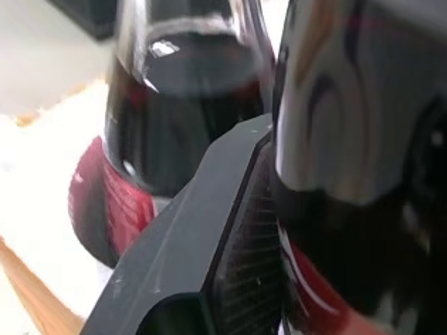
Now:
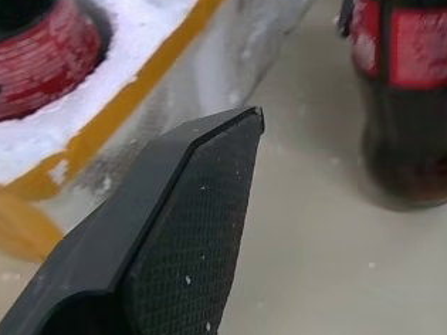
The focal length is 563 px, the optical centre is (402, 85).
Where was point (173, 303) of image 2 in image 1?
on the gripper
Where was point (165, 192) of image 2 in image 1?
on the gripper
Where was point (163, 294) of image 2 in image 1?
on the gripper
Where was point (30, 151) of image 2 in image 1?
out of view
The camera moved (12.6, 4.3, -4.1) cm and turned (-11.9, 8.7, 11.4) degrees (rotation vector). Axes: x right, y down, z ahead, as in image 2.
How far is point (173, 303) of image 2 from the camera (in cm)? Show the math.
Same point in image 1: it moves with the camera, so can't triangulate
Estimated depth ≈ 6.5 cm
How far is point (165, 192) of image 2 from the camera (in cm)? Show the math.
Same point in image 1: it moves with the camera, so can't triangulate
Estimated depth ≈ 6.7 cm
